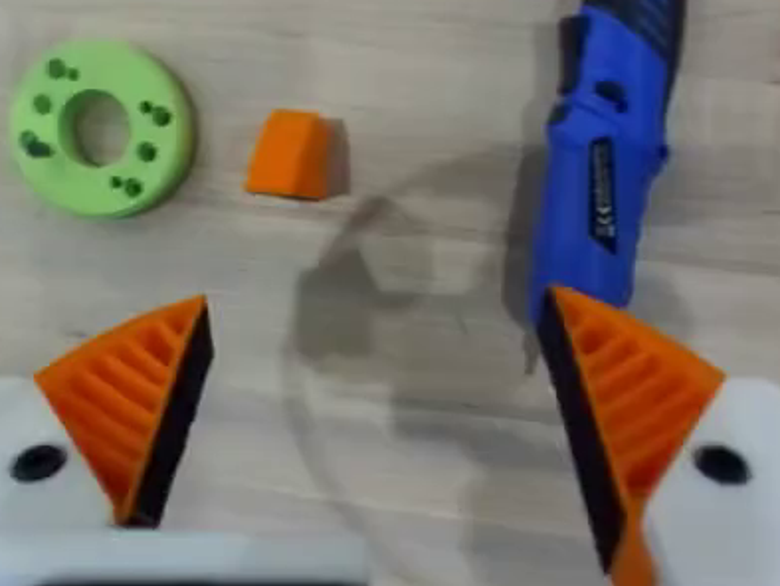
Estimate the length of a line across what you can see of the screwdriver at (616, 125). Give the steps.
True size ~ 5.0 cm
Endpoints: (550, 116), (664, 132)
Apparent size = sqrt((664 - 550)**2 + (132 - 116)**2) = 115 px
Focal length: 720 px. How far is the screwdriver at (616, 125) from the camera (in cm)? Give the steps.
Depth = focal length * true size / apparent size = 720 * 5.0 / 115 = 31.3 cm
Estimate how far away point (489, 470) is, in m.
0.377
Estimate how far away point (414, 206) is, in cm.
36.9
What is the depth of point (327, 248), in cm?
37.4
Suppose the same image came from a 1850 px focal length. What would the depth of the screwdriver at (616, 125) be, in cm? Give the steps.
Depth = focal length * true size / apparent size = 1850 * 5.0 / 115 = 80.4 cm
